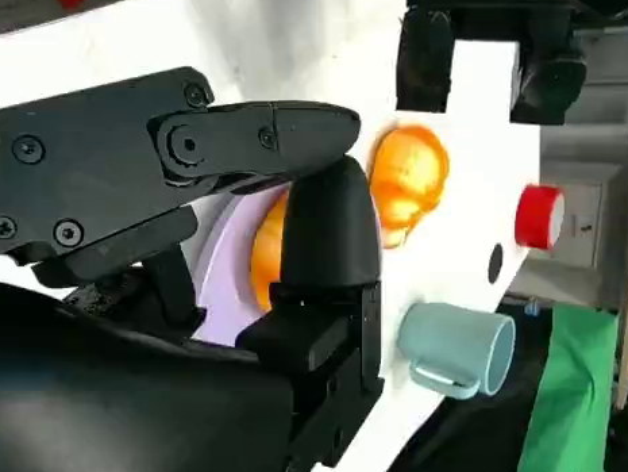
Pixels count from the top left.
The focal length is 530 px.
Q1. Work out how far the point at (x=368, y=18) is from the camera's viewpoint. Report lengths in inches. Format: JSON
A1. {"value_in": 16.1}

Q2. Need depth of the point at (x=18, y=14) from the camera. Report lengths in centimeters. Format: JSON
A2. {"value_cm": 89.6}

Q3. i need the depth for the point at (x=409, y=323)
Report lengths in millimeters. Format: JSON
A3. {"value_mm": 523}

